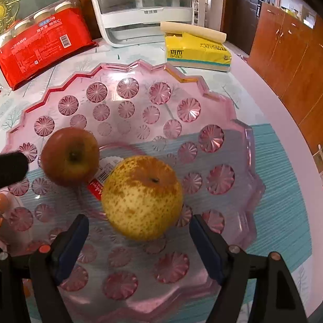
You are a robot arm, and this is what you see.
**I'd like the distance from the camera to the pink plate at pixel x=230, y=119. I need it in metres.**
0.127

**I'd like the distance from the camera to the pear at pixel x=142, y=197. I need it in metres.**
0.102

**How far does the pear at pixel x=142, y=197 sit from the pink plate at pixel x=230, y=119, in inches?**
4.3

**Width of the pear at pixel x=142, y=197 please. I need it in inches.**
2.5

